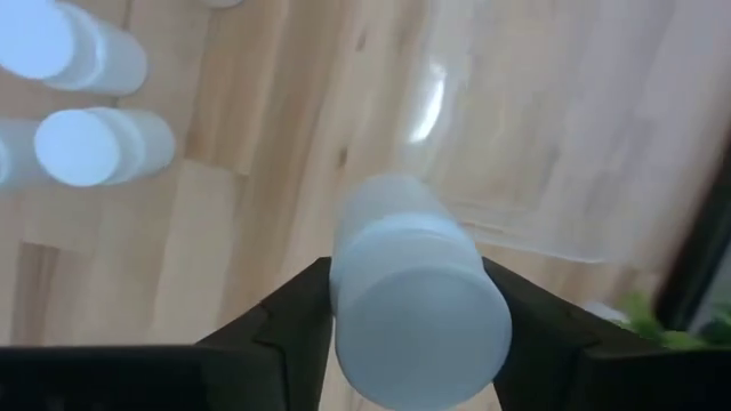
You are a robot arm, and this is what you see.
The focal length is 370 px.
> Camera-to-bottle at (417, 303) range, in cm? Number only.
7.2
